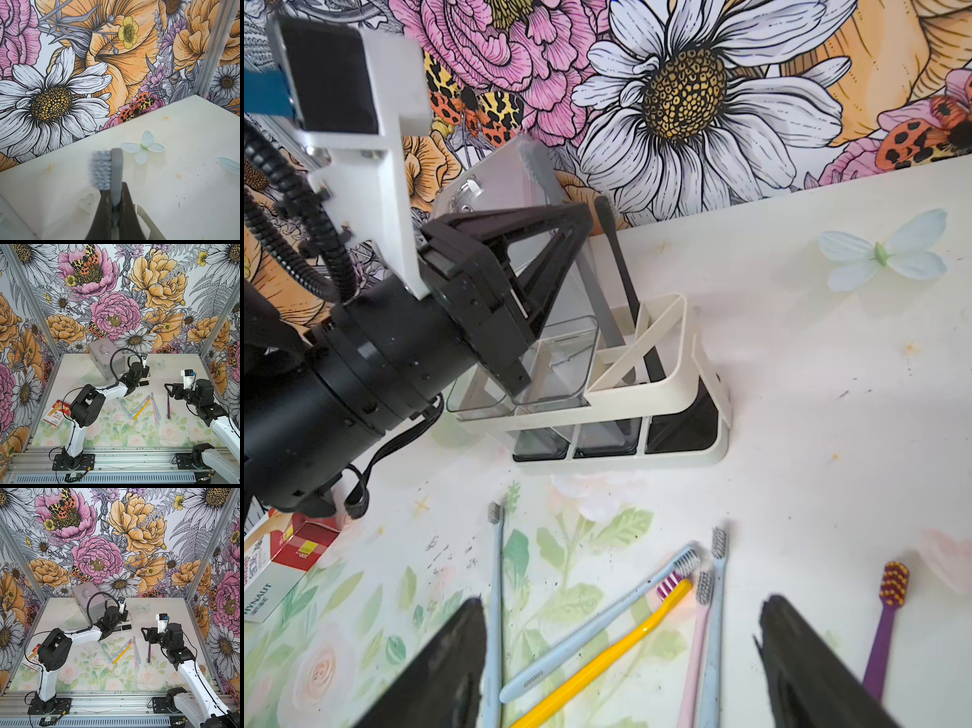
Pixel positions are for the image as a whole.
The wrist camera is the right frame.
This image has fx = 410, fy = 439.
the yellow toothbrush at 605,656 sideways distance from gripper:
1.4 cm left
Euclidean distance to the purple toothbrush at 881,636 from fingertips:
22.6 cm
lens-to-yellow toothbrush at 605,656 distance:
29.7 cm
